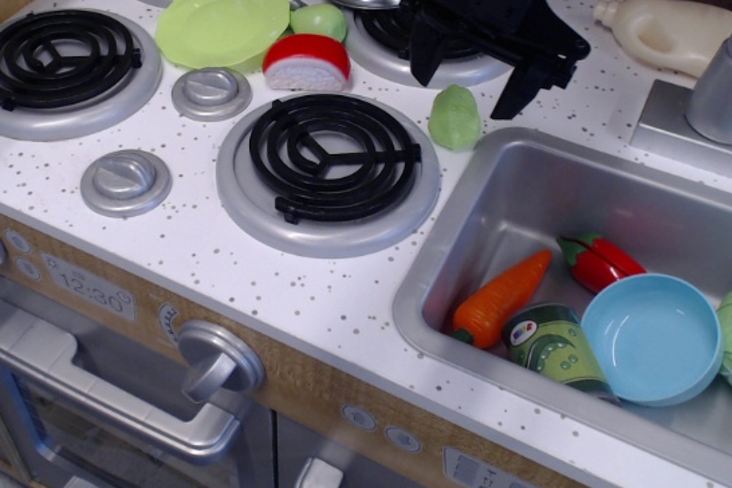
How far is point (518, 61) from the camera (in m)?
0.438
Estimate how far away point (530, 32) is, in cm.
41.9
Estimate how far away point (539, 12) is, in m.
0.426
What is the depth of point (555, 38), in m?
0.418
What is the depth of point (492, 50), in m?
0.442
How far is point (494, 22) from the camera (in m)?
0.417
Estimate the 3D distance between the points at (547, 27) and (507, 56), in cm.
2.8
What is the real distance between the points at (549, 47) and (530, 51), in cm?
2.0
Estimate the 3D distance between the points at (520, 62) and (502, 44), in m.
0.014
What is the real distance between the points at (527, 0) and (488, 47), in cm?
4.8
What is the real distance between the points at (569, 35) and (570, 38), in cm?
0.2
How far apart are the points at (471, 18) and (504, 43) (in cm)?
2.8
